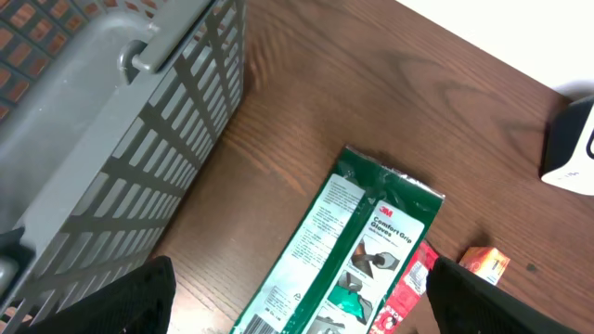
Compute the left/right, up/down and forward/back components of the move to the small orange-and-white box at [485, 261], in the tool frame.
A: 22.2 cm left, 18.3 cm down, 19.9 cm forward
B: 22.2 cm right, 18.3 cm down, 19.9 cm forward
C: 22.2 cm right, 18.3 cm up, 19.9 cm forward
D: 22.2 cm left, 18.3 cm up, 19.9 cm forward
B

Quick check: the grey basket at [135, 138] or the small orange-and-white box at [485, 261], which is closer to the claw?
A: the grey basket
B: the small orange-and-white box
A

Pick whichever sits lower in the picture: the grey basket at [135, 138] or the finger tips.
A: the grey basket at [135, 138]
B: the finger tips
B

